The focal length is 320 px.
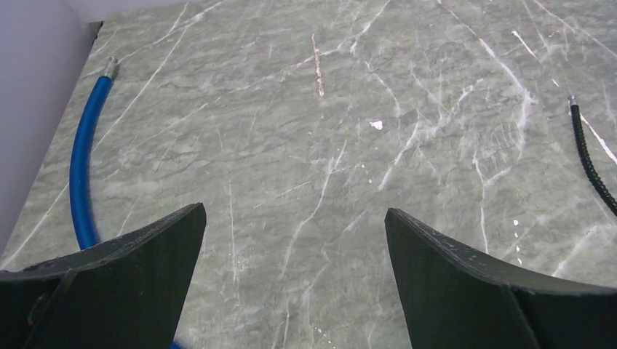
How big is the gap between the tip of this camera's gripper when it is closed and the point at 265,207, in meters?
0.110

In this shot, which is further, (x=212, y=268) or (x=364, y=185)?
(x=364, y=185)

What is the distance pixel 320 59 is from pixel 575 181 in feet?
0.852

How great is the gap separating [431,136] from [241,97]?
0.628 ft

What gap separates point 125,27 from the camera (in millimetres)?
418

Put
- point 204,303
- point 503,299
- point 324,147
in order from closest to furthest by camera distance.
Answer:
point 503,299 → point 204,303 → point 324,147

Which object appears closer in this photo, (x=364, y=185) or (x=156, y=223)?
(x=156, y=223)

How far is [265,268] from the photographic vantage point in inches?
9.01

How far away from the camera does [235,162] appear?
282 millimetres

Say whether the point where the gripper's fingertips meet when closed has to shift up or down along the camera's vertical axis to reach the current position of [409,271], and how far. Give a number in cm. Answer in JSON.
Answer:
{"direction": "down", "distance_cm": 1.7}

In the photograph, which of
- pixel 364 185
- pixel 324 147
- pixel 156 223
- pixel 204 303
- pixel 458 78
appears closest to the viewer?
pixel 156 223

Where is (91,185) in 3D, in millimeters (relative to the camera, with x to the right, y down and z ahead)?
(-196, 8, 282)

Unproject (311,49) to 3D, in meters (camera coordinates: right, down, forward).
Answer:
(0.004, -0.145, 0.359)

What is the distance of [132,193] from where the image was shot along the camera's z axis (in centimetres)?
27.3

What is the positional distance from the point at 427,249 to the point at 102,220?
0.874 feet

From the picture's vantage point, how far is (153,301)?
0.101 m

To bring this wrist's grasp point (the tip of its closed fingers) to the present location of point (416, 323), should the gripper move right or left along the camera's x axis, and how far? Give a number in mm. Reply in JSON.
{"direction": "right", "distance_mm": 43}

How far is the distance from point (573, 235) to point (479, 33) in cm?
24.1

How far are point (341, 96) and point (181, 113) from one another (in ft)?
0.539

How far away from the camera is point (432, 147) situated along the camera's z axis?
0.899 feet

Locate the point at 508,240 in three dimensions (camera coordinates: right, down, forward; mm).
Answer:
(145, 46, 225)

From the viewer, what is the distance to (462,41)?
34.7 cm

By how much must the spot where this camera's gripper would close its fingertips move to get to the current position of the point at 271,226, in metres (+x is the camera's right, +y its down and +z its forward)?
(-0.023, 0.022, 0.097)

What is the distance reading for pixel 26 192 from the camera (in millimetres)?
306

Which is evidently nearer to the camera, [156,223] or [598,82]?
[156,223]

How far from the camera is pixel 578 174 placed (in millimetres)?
249

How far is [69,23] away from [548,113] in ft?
1.897
